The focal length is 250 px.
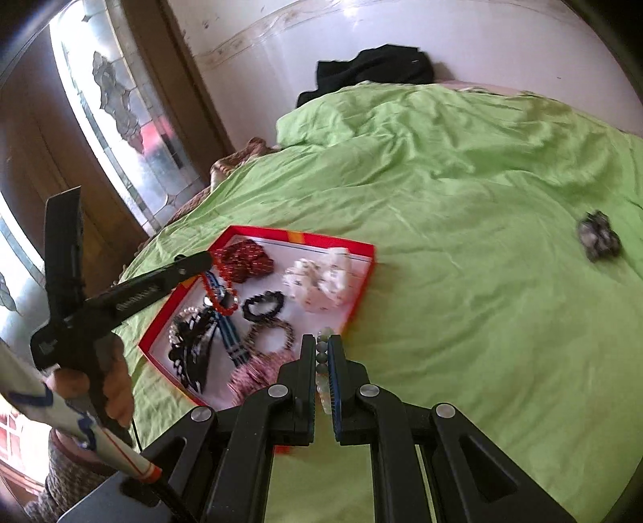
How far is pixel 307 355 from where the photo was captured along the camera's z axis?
0.331 ft

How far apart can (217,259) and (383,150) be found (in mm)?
387

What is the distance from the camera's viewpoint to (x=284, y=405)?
73 millimetres

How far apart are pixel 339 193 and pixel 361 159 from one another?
95 millimetres

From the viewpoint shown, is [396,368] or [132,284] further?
[396,368]

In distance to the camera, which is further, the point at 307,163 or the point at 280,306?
the point at 307,163

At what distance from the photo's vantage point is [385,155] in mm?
453

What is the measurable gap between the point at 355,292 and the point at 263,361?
133 mm

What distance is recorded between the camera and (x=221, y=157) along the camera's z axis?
1056 millimetres

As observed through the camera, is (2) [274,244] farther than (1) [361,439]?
Yes

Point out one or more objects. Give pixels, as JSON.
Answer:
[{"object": "pale green bead bracelet", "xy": [324, 362]}, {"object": "red-looking beads", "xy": [221, 300]}]

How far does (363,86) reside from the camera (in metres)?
0.463

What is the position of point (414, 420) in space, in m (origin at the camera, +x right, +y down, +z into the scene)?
(0.031, 0.045, 0.065)

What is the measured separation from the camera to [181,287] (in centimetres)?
35.2

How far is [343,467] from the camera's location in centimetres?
17.1

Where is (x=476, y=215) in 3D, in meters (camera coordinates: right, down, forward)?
(0.253, -0.099, 0.325)

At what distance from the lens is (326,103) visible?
49.8cm

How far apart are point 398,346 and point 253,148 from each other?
771mm
